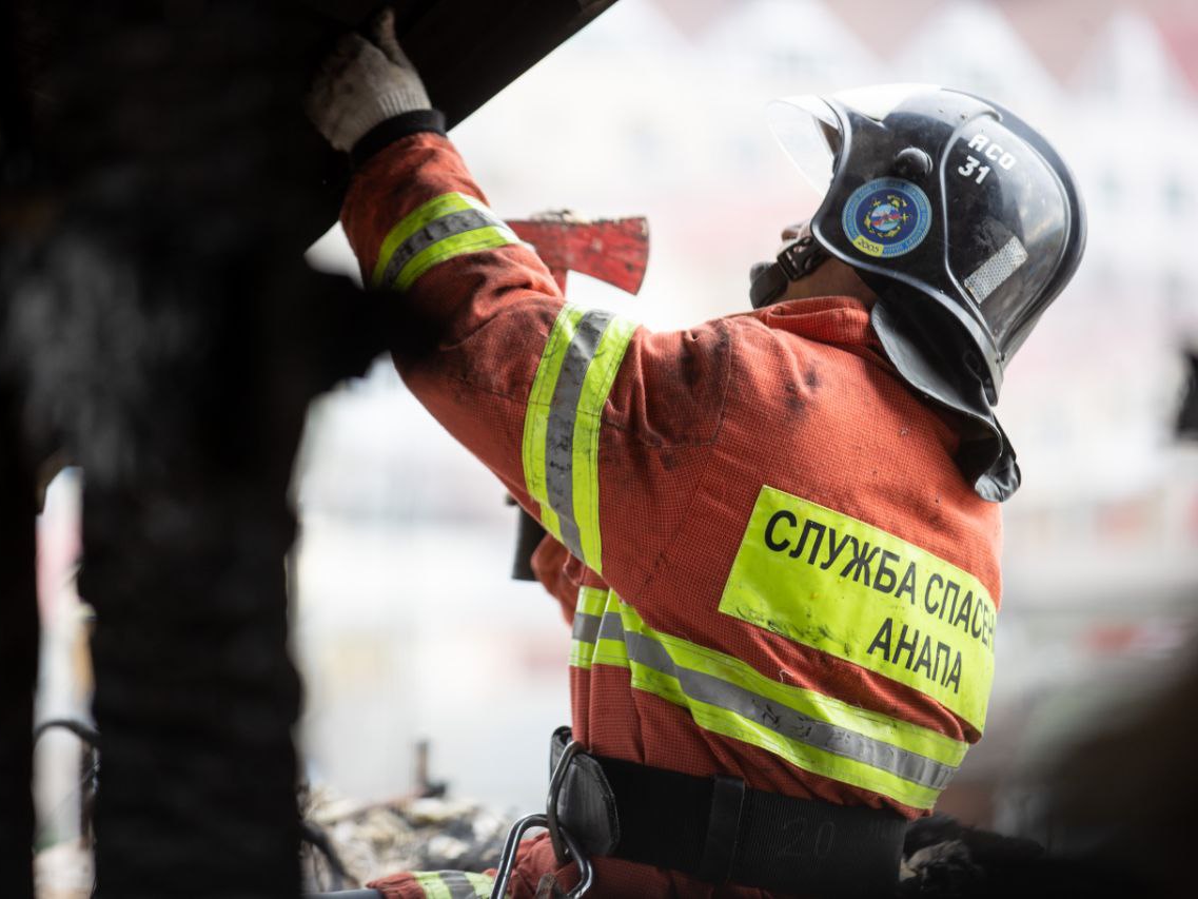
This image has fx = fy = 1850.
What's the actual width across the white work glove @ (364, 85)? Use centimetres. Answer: About 9.8 centimetres, judging by the image.
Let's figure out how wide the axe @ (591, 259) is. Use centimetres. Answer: The axe @ (591, 259): about 16.4 centimetres.
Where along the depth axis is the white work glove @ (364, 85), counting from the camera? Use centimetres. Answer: Approximately 153.7 centimetres.
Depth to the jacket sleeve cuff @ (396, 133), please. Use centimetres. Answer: Approximately 162.0 centimetres.
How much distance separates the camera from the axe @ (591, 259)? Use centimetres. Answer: The camera is 211.8 centimetres from the axe @ (591, 259).
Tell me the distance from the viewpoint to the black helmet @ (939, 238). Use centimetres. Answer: The black helmet @ (939, 238) sits about 184.5 centimetres away.
